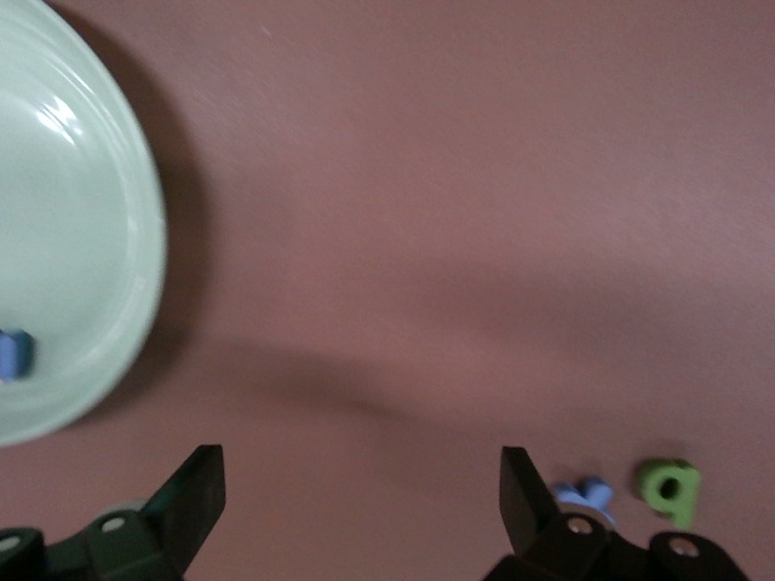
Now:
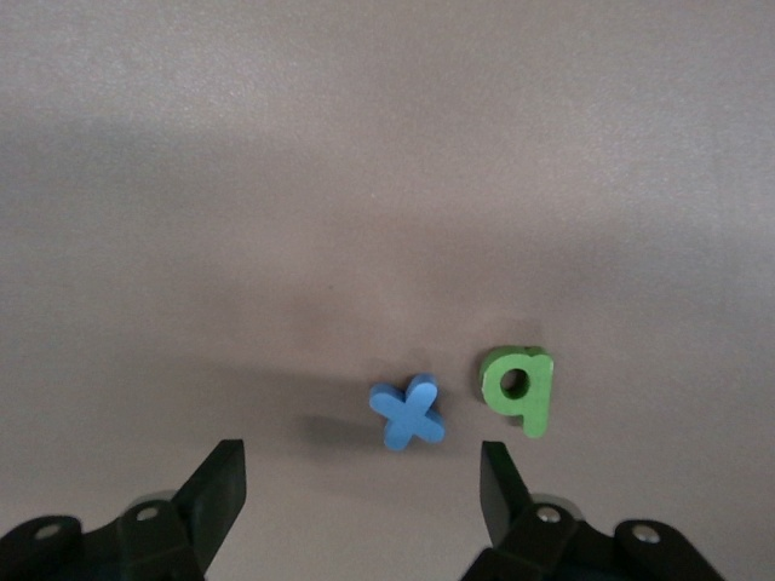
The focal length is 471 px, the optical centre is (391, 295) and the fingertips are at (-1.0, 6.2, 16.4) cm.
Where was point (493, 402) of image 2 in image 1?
[651, 500]
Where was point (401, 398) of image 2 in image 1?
[581, 495]
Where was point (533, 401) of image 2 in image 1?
[683, 502]
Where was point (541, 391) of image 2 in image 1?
[690, 496]
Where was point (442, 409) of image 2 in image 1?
[608, 503]
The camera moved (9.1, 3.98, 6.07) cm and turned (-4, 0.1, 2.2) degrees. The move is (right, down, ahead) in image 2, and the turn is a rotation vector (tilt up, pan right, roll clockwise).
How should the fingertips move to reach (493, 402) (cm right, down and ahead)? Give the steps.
Same point in image 1: (651, 500)
Lens distortion: small
With the camera's turn undone = (651, 500) rotated by (4, -0.1, -2.2) degrees = (650, 452)
Parallax in x = 650 - 493 = 157 px
Pixels from centre = 650 - 391 = 259 px
Depth = (focal length * move right - pixels from centre * move ahead) / parallax = (471 * 9.1 - 259 * 6.07) / 157 = (4286.1 - 1572.13) / 157 = 2713.97 / 157 = 17.3 cm
Right of the camera = (x - centre x) * depth / focal length = (493 - 391) * 17.3 / 471 = 3.7 cm
Down from the camera = (y - centre y) * depth / focal length = (402 - 295) * 17.3 / 471 = 3.9 cm
Offset = (right, down, depth) - fingertips = (3.7, 3.9, 17.3) - (-1.0, 6.2, 16.4) = (4.7, -2.3, 0.9) cm
Would closing now pinch that exact spot? no
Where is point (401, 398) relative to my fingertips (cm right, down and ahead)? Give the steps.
Same point in image 1: (581, 495)
Lens distortion: small
With the camera's turn undone = (581, 495) rotated by (4, -0.1, -2.2) degrees = (582, 450)
Parallax in x = 582 - 401 = 181 px
Pixels from centre = 582 - 391 = 191 px
Depth = (focal length * move right - pixels from centre * move ahead) / parallax = (471 * 9.1 - 191 * 6.07) / 181 = (4286.1 - 1159.37) / 181 = 3126.73 / 181 = 17.3 cm
Right of the camera = (x - centre x) * depth / focal length = (401 - 391) * 17.3 / 471 = 0.4 cm
Down from the camera = (y - centre y) * depth / focal length = (398 - 295) * 17.3 / 471 = 3.8 cm
Offset = (right, down, depth) - fingertips = (0.4, 3.8, 17.3) - (-1.0, 6.2, 16.4) = (1.4, -2.4, 0.9) cm
Would closing now pinch that exact spot? no
